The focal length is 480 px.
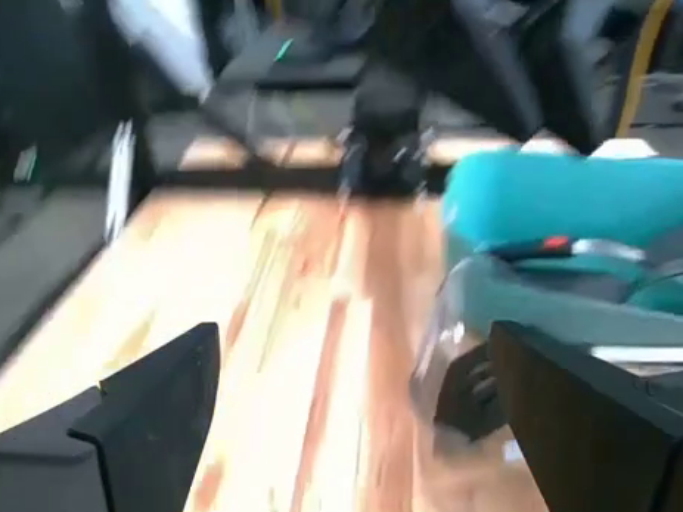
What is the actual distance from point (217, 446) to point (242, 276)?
22.3cm

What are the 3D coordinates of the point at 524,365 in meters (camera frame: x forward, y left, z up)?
(0.092, -0.035, -0.021)

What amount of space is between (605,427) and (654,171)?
1.628 feet

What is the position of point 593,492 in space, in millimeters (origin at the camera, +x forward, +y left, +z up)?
(75, -39, -37)

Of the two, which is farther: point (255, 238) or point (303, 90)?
point (303, 90)

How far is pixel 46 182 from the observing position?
2.580ft

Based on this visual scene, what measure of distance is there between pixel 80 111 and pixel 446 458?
67.1cm

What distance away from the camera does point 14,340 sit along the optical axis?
490 millimetres

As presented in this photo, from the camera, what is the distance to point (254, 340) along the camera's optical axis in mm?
482

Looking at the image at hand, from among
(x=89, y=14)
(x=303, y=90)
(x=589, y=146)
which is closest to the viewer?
(x=589, y=146)

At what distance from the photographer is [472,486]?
35.2 centimetres

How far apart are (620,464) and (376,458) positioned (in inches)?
13.00

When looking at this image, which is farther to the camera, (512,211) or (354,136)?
(354,136)

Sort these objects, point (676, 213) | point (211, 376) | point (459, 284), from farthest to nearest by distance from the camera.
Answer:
point (676, 213) → point (459, 284) → point (211, 376)

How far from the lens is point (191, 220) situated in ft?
2.215

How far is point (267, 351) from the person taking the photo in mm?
468

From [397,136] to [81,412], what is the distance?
63.7 cm

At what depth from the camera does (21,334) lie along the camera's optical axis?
19.65 inches

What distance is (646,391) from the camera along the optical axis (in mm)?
73

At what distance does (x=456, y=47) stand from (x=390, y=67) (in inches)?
1.26

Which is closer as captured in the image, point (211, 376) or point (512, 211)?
point (211, 376)

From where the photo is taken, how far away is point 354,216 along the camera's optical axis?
658 millimetres

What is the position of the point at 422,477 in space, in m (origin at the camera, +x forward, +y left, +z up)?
(0.359, -0.060, -0.166)
